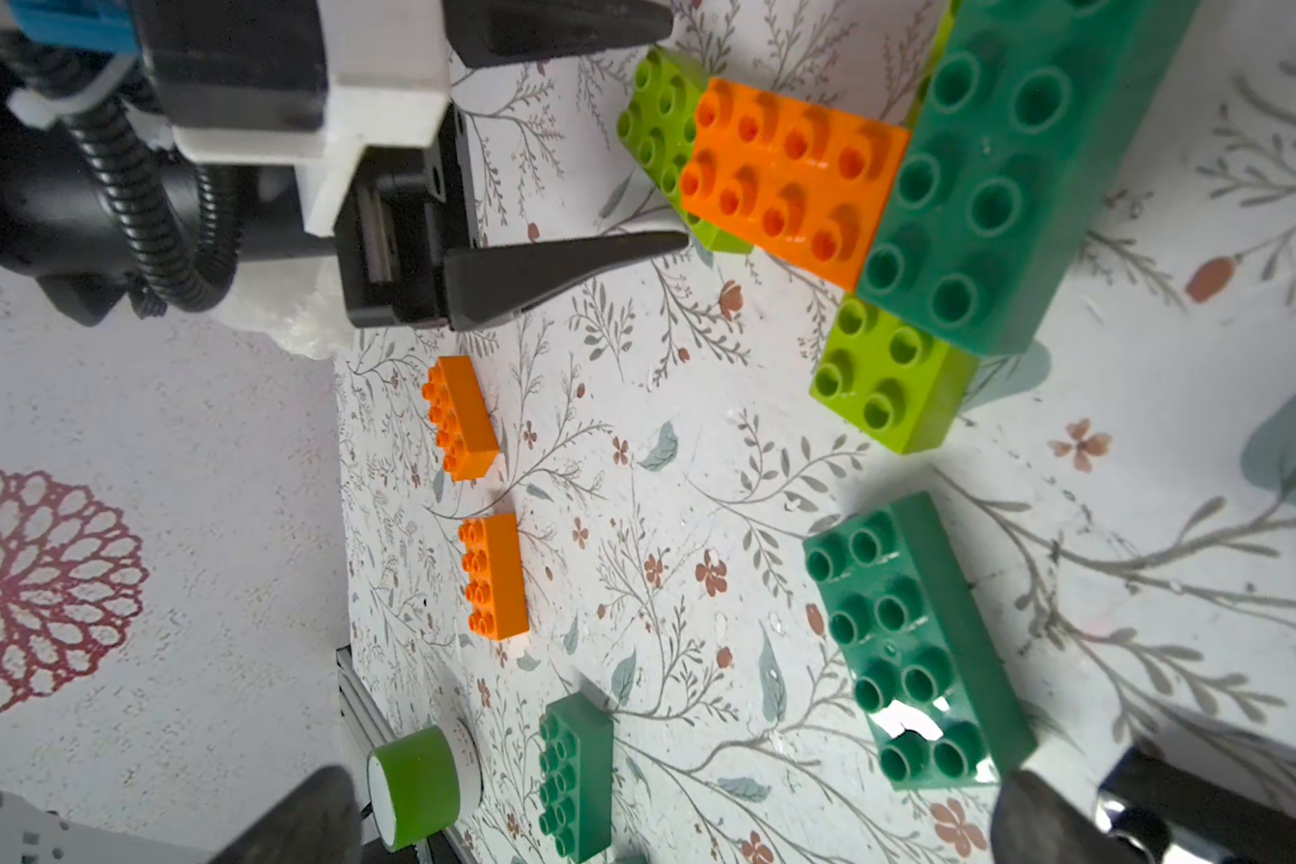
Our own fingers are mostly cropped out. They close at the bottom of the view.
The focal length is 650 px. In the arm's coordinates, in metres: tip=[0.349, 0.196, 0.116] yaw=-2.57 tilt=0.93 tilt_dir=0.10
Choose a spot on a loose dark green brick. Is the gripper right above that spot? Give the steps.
Loose dark green brick: pixel (913, 638)
Spot straight below the gripper: (981, 646)
Gap right in the picture: about -0.014 m
Gap up in the picture: about 0.000 m
Picture right, in the arm's axes = (cos(yaw), sin(yaw)) = (cos(-2.57), sin(-2.57)) = (-0.841, -0.541)
Picture up, in the arm's axes = (-sin(yaw), cos(yaw)) = (0.541, -0.841)
Move = gap right * picture right + gap up * picture up = -0.014 * (-0.841, -0.541) + 0.000 * (0.541, -0.841) = (0.012, 0.008) m
Target = tip + move = (0.349, 0.196) + (0.012, 0.008) = (0.361, 0.204) m
Length of the move = sqrt(0.012^2 + 0.008^2) = 0.014 m
Lined up (within 0.02 m)? 0.014 < 0.02, so yes
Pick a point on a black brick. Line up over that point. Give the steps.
Black brick: pixel (1202, 857)
Spot straight below the gripper: (981, 646)
Gap right in the picture: about 0.043 m
Gap up in the picture: about -0.023 m
Picture right, in the arm's axes = (cos(yaw), sin(yaw)) = (cos(-2.57), sin(-2.57)) = (-0.841, -0.541)
Picture up, in the arm's axes = (-sin(yaw), cos(yaw)) = (0.541, -0.841)
Move = gap right * picture right + gap up * picture up = 0.043 * (-0.841, -0.541) + (-0.023) * (0.541, -0.841) = (-0.049, -0.004) m
Target = tip + move = (0.349, 0.196) + (-0.049, -0.004) = (0.300, 0.192) m
Length of the move = sqrt((-0.049)^2 + (-0.004)^2) = 0.049 m
Lined up already (within 0.02 m)? 0.049 >= 0.02, so no
